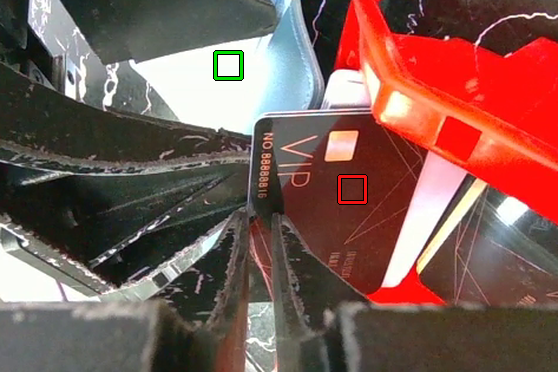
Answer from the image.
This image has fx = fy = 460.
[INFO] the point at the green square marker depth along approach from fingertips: 98 mm.
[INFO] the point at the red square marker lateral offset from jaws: Right 28 mm.
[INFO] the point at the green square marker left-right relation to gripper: Left.
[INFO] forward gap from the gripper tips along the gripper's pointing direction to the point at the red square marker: 6 mm.
